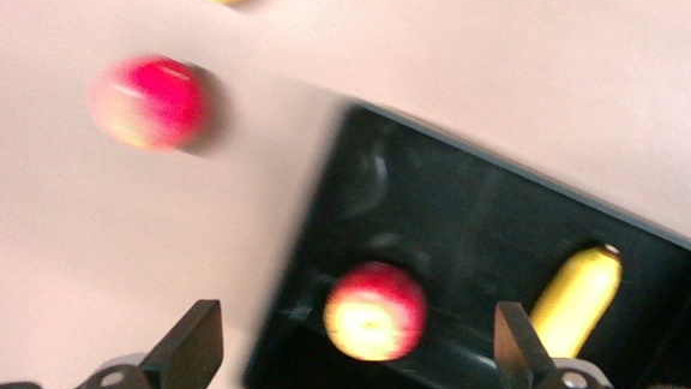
<question>If we cropped this photo down to only its right half, would the banana still be in it?</question>
<answer>yes</answer>
<question>For someone opposite the camera, to bring the apple closer to the banana, should I say move it to your left or right?</question>
<answer>left</answer>
<question>Which border of the frame, left or right, lies furthest from the box near x=480, y=217?</question>
<answer>left</answer>
